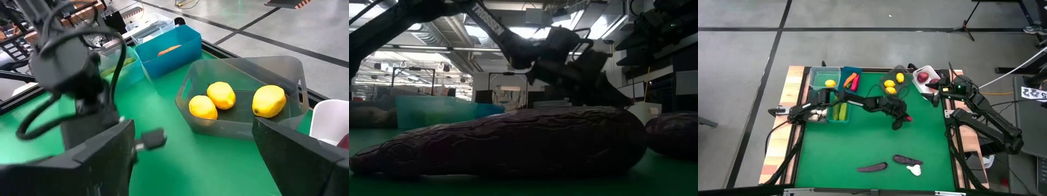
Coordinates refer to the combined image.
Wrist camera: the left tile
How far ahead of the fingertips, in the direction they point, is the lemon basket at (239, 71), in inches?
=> Looks like 11.1 inches.
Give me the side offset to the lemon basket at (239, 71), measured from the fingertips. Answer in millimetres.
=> Looks like 128 millimetres right.
